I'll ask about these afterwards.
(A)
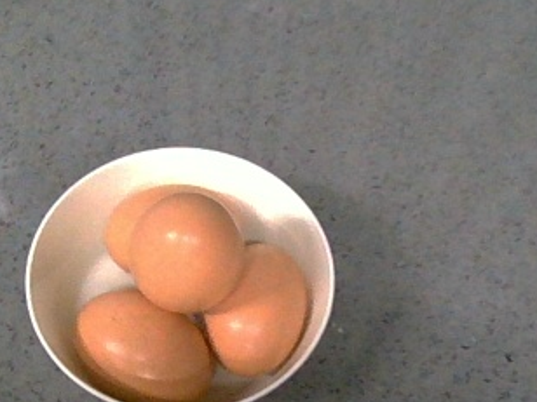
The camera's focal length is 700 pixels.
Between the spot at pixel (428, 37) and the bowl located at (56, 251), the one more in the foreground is the bowl located at (56, 251).
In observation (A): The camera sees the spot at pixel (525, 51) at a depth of 43.9 cm.
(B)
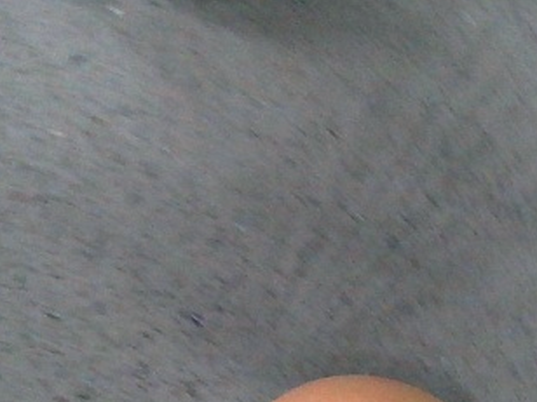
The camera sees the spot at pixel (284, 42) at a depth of 30.0 cm.
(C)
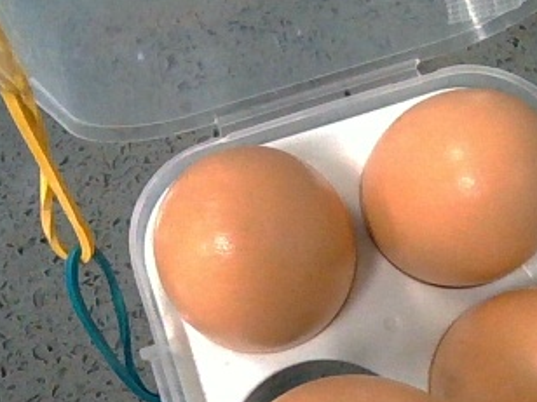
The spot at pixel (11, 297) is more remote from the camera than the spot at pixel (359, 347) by 4.0 cm.
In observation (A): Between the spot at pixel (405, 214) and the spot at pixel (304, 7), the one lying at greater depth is the spot at pixel (304, 7).
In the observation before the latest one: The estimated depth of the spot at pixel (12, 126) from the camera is 27.4 cm.
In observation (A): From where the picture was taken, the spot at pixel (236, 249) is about 25.0 cm away.
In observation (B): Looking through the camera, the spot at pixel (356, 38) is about 30.4 cm away.
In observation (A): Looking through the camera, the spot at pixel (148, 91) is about 38.6 cm away.
